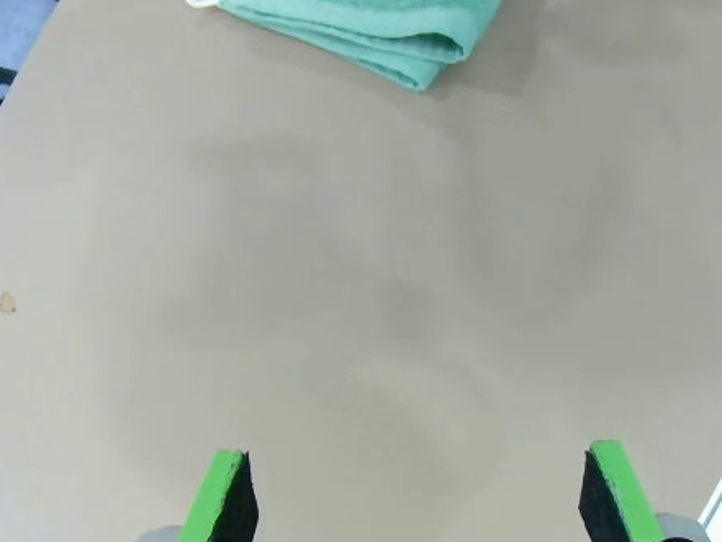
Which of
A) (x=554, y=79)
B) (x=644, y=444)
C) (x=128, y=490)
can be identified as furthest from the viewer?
(x=128, y=490)

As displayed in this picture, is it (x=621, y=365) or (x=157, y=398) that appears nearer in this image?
(x=621, y=365)

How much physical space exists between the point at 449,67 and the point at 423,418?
21.5 cm

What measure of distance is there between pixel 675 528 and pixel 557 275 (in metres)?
0.25

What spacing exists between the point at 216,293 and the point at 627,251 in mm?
252

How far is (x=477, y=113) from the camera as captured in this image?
34.8 centimetres

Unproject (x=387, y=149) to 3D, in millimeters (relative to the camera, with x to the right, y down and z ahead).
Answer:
(15, -73, 355)

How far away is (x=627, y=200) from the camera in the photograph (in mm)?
329

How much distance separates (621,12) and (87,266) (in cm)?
39.6

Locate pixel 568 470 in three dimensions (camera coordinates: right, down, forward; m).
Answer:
(0.121, 0.118, 0.321)

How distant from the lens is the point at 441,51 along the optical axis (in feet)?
1.15

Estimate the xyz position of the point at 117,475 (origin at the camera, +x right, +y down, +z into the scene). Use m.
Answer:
(-0.169, 0.137, 0.368)

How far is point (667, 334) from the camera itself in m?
0.32

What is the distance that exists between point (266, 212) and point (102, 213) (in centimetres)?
12.2

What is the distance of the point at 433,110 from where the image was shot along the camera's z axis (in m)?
0.35

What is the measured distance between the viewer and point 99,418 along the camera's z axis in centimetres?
37.3

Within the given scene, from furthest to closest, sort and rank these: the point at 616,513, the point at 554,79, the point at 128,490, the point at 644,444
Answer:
the point at 128,490 > the point at 554,79 > the point at 644,444 > the point at 616,513

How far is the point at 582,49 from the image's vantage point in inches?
13.43

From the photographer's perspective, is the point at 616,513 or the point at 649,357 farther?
the point at 649,357

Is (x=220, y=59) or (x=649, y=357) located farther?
(x=220, y=59)

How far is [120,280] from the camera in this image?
378 millimetres

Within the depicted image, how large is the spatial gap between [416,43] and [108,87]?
8.70 inches

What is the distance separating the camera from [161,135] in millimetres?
382
